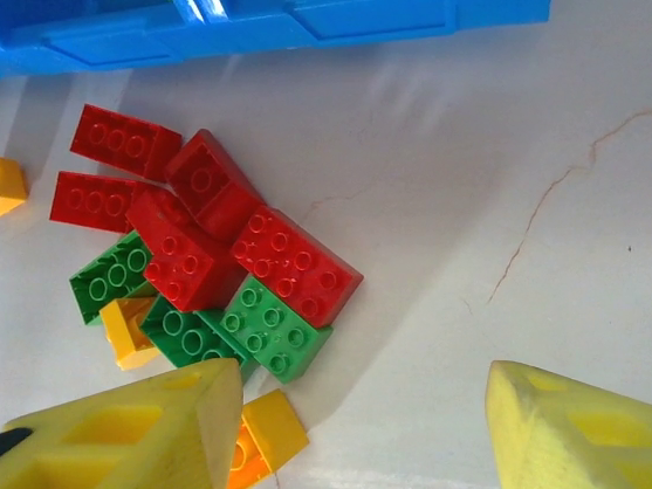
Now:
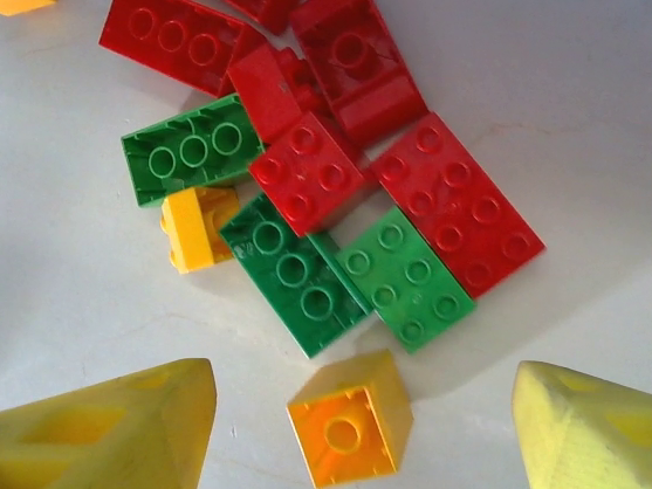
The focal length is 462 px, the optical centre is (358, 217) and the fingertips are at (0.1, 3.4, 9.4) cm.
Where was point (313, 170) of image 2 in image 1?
[179, 263]
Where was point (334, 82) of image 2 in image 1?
[196, 203]
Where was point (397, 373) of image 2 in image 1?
[289, 406]
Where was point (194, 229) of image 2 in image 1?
[120, 330]
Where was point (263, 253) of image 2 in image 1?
[172, 335]
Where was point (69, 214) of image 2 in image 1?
[46, 349]
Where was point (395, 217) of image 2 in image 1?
[250, 282]
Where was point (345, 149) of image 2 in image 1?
[205, 244]
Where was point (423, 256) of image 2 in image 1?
[273, 305]
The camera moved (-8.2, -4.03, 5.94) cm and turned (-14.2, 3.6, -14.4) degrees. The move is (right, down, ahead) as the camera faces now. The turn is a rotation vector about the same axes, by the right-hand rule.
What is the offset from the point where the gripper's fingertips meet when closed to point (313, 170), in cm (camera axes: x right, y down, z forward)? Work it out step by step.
In image 1: (179, 263)
Lens distortion: small
With the camera's turn undone = (179, 263) rotated by (14.2, -3.6, 14.4) degrees = (150, 96)
Shift in x = 150 − 313 = -163 px
Pixels from centre = 150 − 358 = -208 px
Depth = (focal length × move right − pixels from centre × move ahead) / shift = (462 × (-8.2) − (-208) × 5.94) / (-163) = (-3788.4 − (-1235.52)) / (-163) = -2552.88 / (-163) = 15.7 cm
Right of the camera = (x − centre x) × depth / focal length = (313 − 358) × 15.7 / 462 = -1.5 cm
Down from the camera = (y − centre y) × depth / focal length = (170 − 217) × 15.7 / 462 = -1.6 cm
From the fingertips = (right, down, depth) − fingertips = (-1.5, -1.6, 15.7) − (0.1, 3.4, 9.4) = (-1.6, -5.0, 6.3) cm
Would closing now pinch that exact spot? no
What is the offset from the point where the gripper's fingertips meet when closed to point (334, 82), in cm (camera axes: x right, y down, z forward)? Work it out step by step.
In image 1: (196, 203)
Lens distortion: small
With the camera's turn undone = (196, 203) rotated by (14.2, -3.6, 14.4) degrees = (178, 37)
Shift in x = 178 − 334 = -156 px
Pixels from centre = 178 − 358 = -180 px
Depth = (focal length × move right − pixels from centre × move ahead) / shift = (462 × (-8.2) − (-180) × 5.94) / (-156) = (-3788.4 − (-1069.2)) / (-156) = -2719.2 / (-156) = 17.4 cm
Right of the camera = (x − centre x) × depth / focal length = (334 − 358) × 17.4 / 462 = -0.9 cm
Down from the camera = (y − centre y) × depth / focal length = (82 − 217) × 17.4 / 462 = -5.1 cm
From the fingertips = (right, down, depth) − fingertips = (-0.9, -5.1, 17.4) − (0.1, 3.4, 9.4) = (-1.0, -8.5, 8.0) cm
Would closing now pinch that exact spot? no
